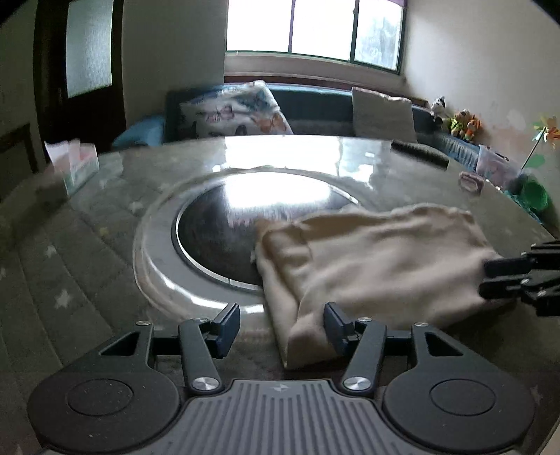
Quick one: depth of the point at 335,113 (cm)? Somewhere near 180.4 centimetres.
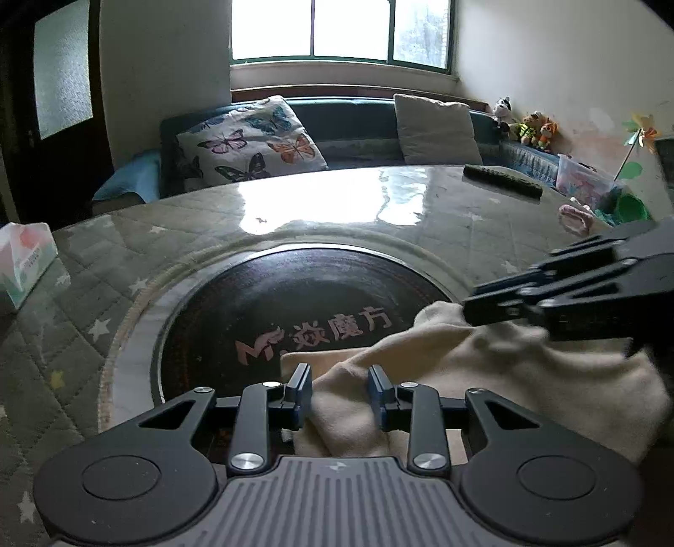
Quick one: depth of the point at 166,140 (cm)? Somewhere near 132.1 centimetres.
